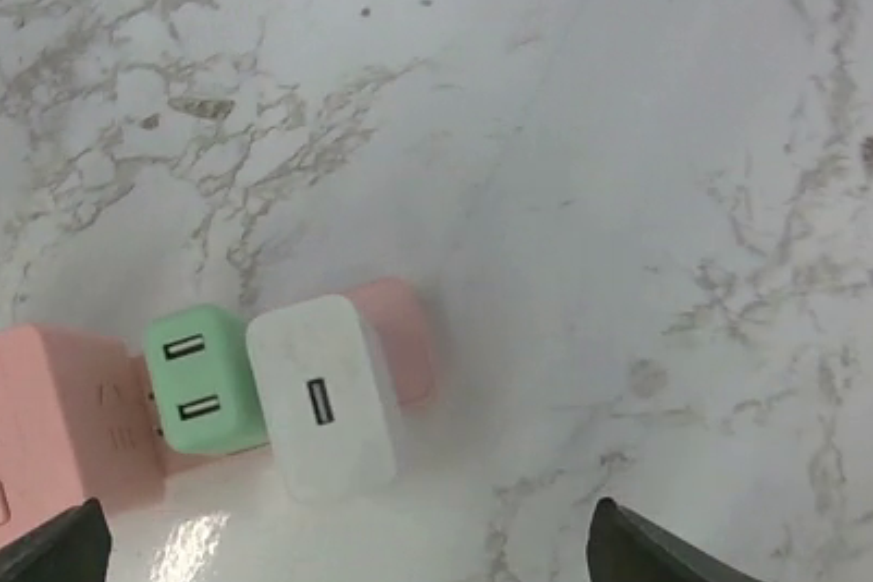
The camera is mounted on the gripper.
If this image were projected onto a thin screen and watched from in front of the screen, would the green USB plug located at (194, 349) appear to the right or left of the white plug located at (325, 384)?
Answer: left
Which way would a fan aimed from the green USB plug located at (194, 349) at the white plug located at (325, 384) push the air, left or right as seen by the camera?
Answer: right
